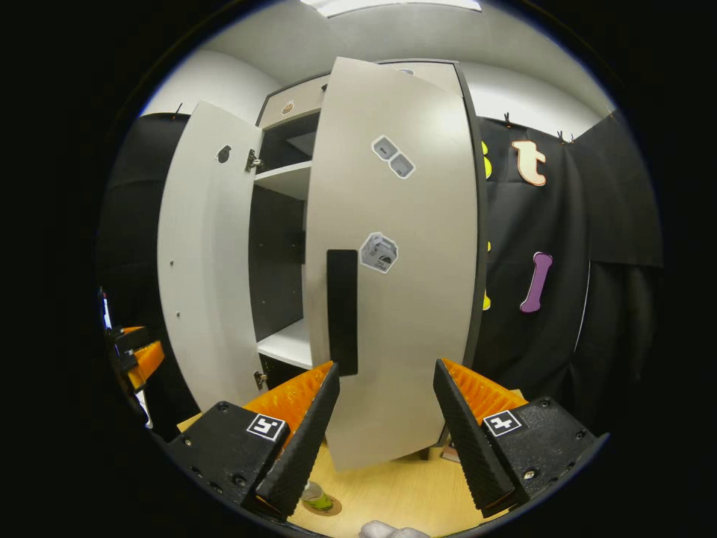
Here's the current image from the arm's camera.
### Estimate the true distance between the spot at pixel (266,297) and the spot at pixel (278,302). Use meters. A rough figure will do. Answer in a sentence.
In the real scene, the spot at pixel (266,297) and the spot at pixel (278,302) are separated by 0.05 meters, point to point.

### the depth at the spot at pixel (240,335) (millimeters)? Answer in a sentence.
The range from the camera to the spot at pixel (240,335) is 431 millimeters.

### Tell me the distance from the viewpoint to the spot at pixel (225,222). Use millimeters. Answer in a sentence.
The spot at pixel (225,222) sits 381 millimeters from the camera.

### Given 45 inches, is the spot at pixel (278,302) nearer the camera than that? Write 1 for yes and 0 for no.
1

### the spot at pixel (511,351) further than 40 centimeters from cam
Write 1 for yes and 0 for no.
1

